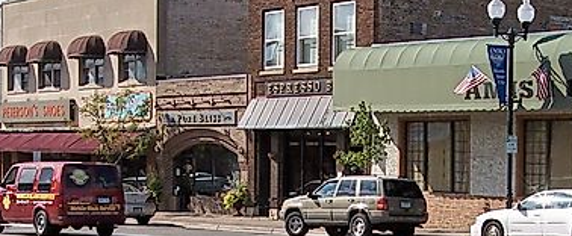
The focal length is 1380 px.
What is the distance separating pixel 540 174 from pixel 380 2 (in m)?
7.14

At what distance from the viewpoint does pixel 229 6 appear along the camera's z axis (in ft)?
164

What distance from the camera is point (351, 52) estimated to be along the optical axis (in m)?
37.5

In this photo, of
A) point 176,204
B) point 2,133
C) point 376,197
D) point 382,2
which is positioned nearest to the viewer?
point 376,197

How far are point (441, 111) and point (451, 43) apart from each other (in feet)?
5.81

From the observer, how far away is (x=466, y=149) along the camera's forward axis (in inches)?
1418

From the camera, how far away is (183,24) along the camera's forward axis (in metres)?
48.0

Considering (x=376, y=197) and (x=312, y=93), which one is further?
(x=312, y=93)

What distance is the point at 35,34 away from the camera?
54643 millimetres

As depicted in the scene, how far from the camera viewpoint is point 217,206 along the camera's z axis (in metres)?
44.2

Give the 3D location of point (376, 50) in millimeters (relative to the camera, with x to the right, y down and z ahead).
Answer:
(2405, -1799, 36838)

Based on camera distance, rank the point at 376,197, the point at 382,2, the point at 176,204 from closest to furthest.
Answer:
the point at 376,197, the point at 382,2, the point at 176,204

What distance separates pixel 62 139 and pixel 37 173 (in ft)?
62.2

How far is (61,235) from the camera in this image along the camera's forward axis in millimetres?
32576

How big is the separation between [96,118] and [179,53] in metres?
3.69

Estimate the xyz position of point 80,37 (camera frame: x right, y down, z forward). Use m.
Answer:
(-7.58, -2.99, 51.14)

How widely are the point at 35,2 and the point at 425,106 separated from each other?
23.9 m

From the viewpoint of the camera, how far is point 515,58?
33.3m

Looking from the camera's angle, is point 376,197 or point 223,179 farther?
point 223,179

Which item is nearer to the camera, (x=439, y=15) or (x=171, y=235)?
(x=171, y=235)

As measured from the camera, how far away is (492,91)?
33601mm

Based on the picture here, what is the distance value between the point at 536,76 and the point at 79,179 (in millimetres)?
10945

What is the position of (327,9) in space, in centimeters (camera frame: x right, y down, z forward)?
(120, -312, 3970)
